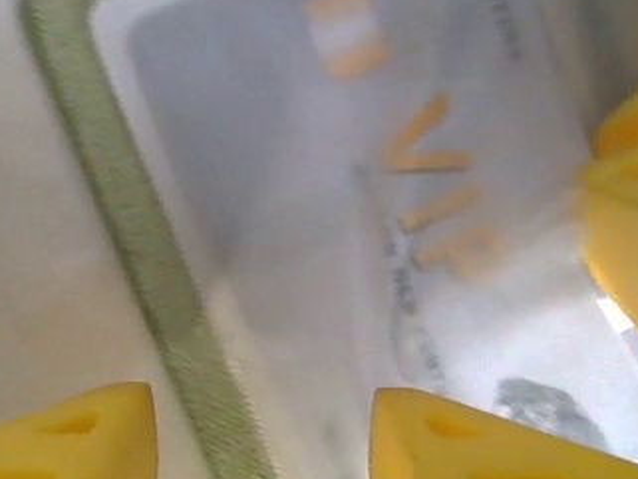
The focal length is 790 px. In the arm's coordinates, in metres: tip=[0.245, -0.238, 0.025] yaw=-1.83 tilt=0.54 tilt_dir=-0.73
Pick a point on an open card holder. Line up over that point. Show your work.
Open card holder: pixel (132, 233)
Spot straight below the gripper: (237, 392)
Offset right in the image ≈ -0.014 m
Offset up in the image ≈ 0.022 m
Image right, in the arm's axes = (cos(yaw), sin(yaw)) = (cos(-1.83), sin(-1.83)) = (-0.256, -0.967)
Image up, in the arm's axes = (-sin(yaw), cos(yaw)) = (0.967, -0.256)
Move = offset right × image right + offset up × image up = -0.014 × (-0.256, -0.967) + 0.022 × (0.967, -0.256) = (0.025, 0.008) m
Goal = tip + move = (0.245, -0.238) + (0.025, 0.008) = (0.270, -0.230) m
Length of the move = √(0.025² + 0.008²) = 0.026 m
Already lined up (within 0.02 m)? 0.026 ≥ 0.02, so no
